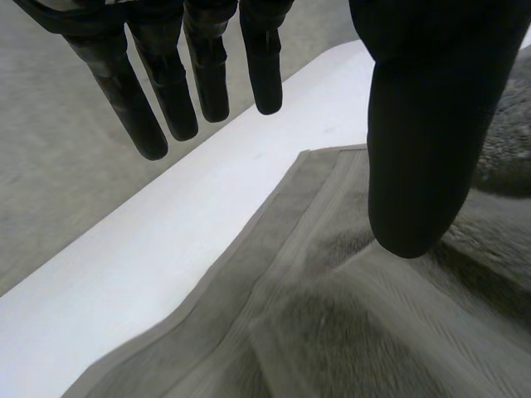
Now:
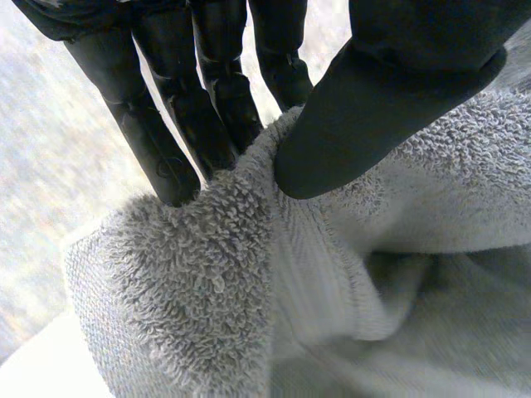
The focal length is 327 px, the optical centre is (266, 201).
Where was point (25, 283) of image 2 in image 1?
out of view
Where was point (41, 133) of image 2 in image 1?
out of view
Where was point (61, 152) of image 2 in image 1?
out of view
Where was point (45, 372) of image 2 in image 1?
out of view
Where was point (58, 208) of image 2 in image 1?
out of view
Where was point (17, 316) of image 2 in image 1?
out of view
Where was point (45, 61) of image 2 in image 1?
out of view
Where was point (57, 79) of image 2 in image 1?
out of view
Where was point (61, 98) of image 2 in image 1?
out of view
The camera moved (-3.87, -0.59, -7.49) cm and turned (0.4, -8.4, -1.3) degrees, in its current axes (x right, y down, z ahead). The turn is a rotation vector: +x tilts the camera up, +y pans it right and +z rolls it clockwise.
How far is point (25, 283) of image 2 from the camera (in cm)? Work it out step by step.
Match in image 1: out of view, so can't triangulate
Depth: about 61.2 cm
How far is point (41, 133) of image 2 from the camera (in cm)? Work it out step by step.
Match in image 1: out of view, so can't triangulate
Depth: about 58.3 cm
